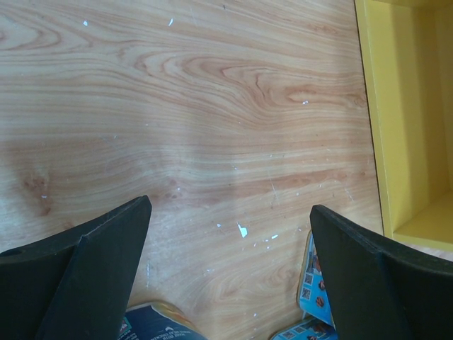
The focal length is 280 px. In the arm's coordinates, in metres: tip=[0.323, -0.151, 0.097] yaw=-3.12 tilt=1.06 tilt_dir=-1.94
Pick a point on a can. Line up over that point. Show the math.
Can: at (154, 320)
Going straight down, the gripper lands at: (169, 200)
Gap right in the picture ≈ -0.019 m
Gap up in the picture ≈ -0.079 m
Picture right, in the arm's axes = (cos(yaw), sin(yaw)) = (cos(-3.12), sin(-3.12)) = (-1.000, -0.022)
Picture up, in the arm's axes = (-sin(yaw), cos(yaw)) = (0.022, -1.000)
Move = gap right * picture right + gap up * picture up = -0.019 * (-1.000, -0.022) + (-0.079) * (0.022, -1.000) = (0.017, 0.079) m
Target = tip + move = (0.323, -0.151) + (0.017, 0.079) = (0.340, -0.072) m
Length of the move = sqrt(0.017^2 + 0.079^2) = 0.081 m
Already lined up (within 0.02 m)? 0.081 >= 0.02, so no
